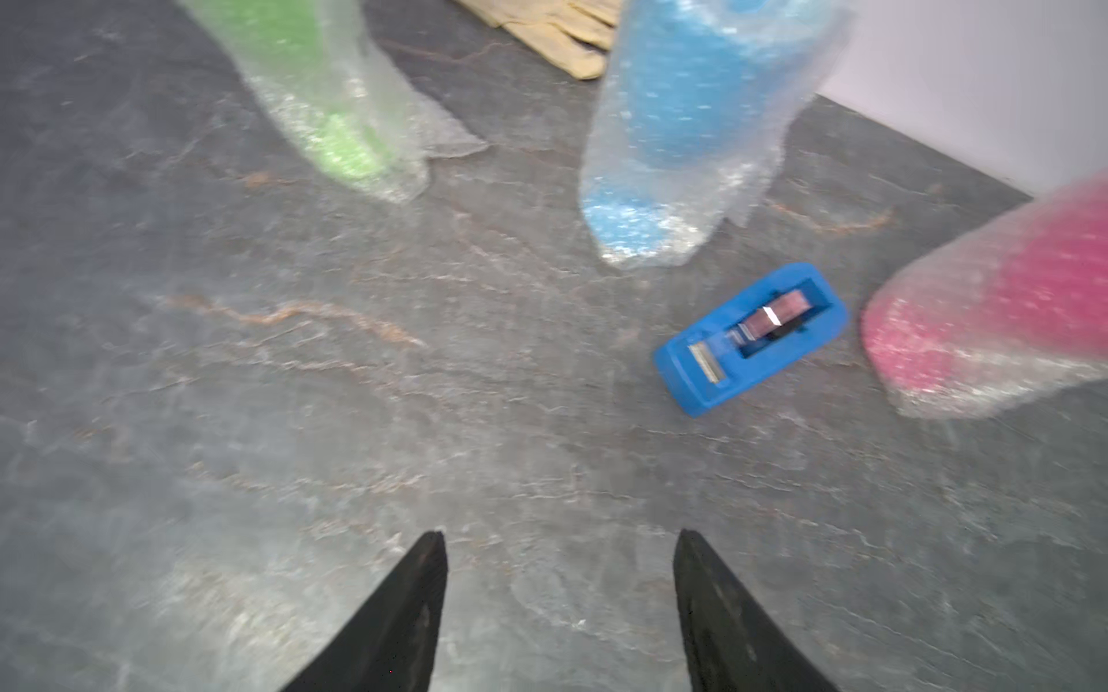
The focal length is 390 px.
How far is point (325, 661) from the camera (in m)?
0.059
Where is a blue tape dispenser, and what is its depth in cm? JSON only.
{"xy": [786, 315], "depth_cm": 24.1}
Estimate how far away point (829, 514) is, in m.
0.259
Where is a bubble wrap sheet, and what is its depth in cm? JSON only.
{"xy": [340, 102], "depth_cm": 24.5}
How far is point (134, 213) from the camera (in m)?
0.285
